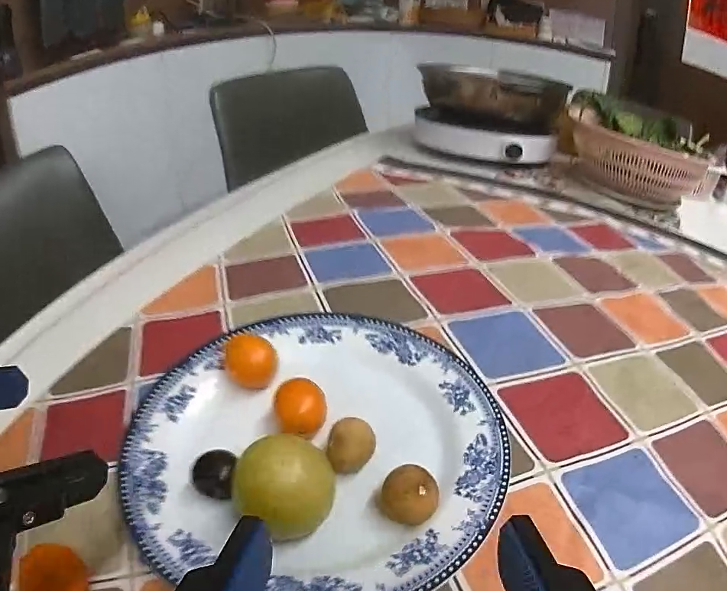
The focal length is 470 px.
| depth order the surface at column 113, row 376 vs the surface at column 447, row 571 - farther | the surface at column 113, row 376 |
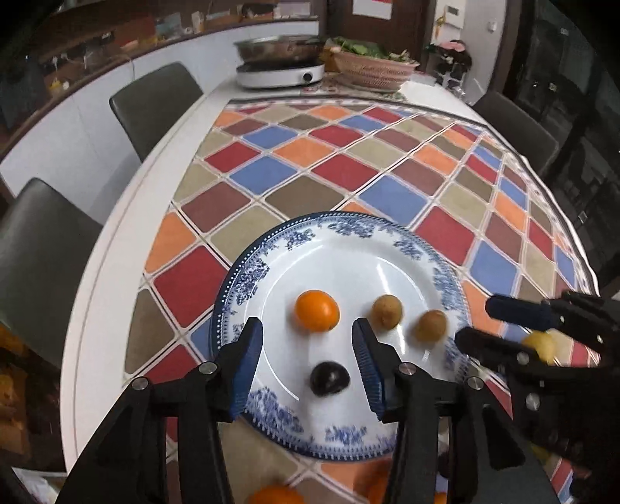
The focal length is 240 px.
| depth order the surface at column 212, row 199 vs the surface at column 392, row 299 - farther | the surface at column 212, row 199 |
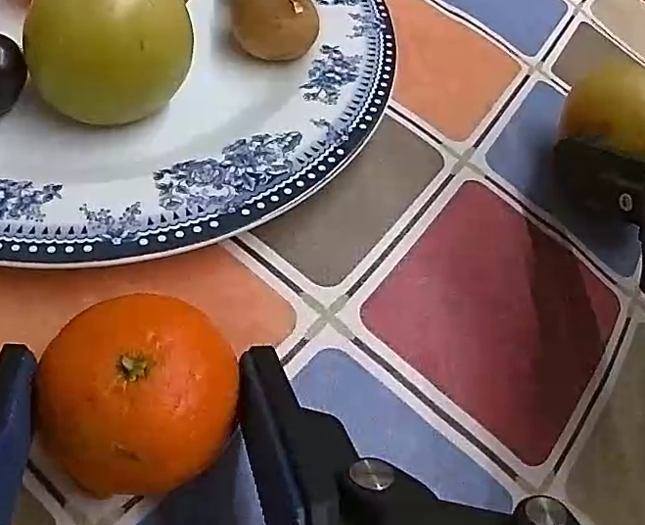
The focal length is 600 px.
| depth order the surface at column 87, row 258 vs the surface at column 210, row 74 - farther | the surface at column 210, row 74 |
